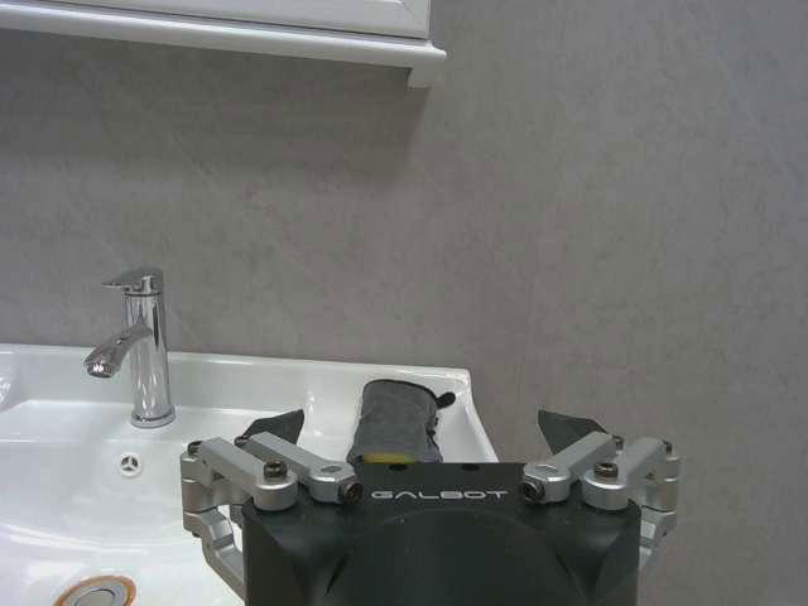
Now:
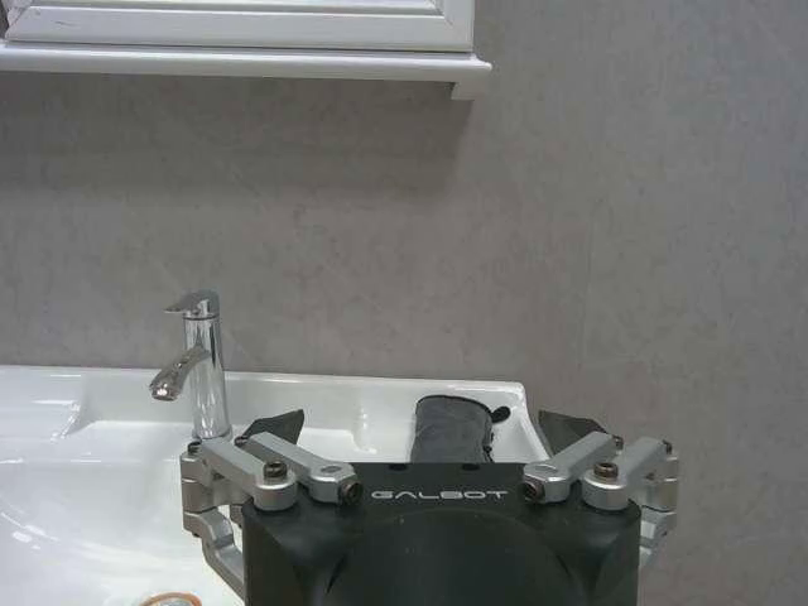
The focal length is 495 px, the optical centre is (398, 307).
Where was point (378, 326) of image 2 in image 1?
[327, 310]
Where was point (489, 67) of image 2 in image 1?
[444, 55]
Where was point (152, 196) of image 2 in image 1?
[95, 167]
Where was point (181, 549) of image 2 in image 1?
[116, 532]
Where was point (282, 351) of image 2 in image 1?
[229, 332]
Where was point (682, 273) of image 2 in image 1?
[623, 268]
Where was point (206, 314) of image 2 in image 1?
[149, 291]
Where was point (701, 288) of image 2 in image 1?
[640, 284]
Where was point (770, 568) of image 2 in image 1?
[691, 548]
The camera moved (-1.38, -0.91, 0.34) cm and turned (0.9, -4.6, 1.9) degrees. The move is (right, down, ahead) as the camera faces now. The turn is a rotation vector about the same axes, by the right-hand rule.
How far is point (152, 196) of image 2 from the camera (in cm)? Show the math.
Same point in image 1: (95, 167)
Lens distortion: small
With the camera's turn undone = (95, 167) rotated by (-0.9, 4.6, -1.9) degrees = (144, 190)
Shift in x = 144 − 152 = -8 px, too small to triangulate
Estimated depth ≈ 63.9 cm
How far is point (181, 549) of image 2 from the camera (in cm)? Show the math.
Same point in image 1: (116, 532)
Lens distortion: small
With the camera's turn undone = (116, 532) rotated by (-0.9, 4.6, -1.9) degrees = (172, 540)
Shift in x = 172 − 181 = -9 px, too small to triangulate
Estimated depth ≈ 56.8 cm
